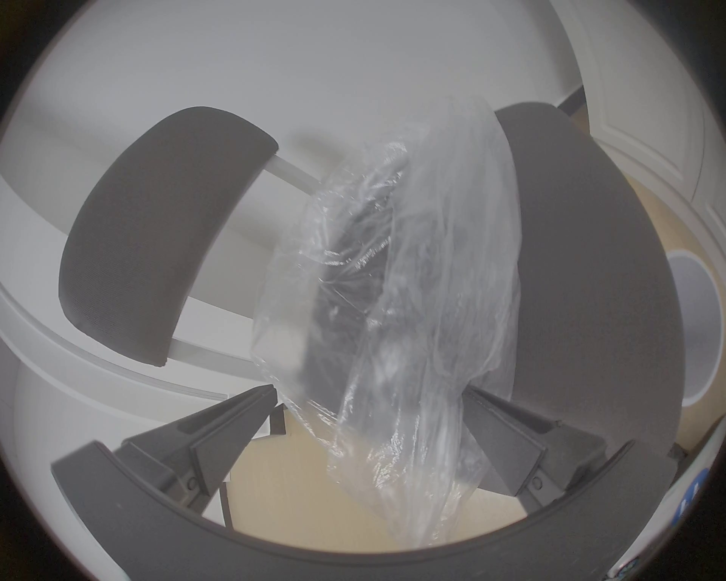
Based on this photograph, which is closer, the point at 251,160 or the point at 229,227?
the point at 251,160

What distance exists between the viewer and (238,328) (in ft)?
1.347

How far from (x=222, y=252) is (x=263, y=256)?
134mm

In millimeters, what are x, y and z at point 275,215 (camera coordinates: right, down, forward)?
(-247, -217, 514)

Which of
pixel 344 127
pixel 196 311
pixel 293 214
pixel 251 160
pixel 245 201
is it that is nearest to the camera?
pixel 251 160

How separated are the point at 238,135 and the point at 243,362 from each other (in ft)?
1.108

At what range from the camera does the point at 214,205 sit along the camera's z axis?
0.206 metres

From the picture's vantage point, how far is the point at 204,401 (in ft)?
2.122

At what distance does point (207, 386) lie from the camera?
59.8 cm

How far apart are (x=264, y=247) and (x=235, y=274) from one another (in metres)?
0.174

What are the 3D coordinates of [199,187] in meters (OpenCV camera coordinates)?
(-0.211, -0.135, 0.189)

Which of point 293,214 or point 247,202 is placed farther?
point 293,214

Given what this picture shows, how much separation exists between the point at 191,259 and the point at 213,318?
0.230 metres

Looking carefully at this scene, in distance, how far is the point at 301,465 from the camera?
0.720 meters

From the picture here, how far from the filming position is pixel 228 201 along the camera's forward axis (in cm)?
22.1

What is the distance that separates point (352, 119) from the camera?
1.251 feet

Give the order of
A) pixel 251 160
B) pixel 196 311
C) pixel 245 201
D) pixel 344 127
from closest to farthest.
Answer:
pixel 251 160
pixel 196 311
pixel 344 127
pixel 245 201

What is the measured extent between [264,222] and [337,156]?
27.7cm

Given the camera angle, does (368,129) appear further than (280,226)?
No

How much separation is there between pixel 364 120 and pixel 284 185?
0.870 feet

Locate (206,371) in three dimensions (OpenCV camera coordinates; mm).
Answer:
(-188, 98, 187)

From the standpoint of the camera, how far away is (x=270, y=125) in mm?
346

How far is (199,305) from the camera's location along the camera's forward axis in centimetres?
32.7
